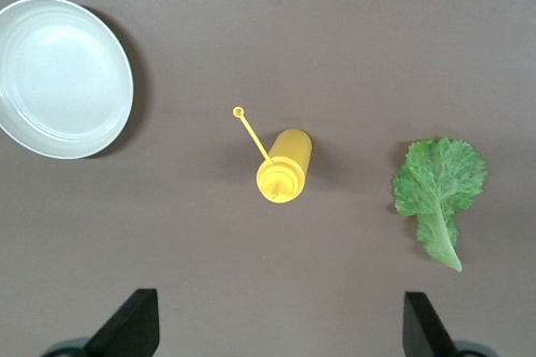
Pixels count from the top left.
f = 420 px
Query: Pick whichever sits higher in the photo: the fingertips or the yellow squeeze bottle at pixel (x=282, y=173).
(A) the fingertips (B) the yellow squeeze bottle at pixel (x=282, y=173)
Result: B
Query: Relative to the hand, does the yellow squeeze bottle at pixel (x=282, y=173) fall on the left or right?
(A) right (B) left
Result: B
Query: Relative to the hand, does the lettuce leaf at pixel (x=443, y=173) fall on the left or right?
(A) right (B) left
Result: A
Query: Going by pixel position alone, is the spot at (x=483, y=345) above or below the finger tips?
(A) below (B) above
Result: A
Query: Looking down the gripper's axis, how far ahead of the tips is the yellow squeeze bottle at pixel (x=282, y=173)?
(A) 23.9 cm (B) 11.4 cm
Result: A
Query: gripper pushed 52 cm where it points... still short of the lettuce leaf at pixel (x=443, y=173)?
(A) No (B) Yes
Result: A
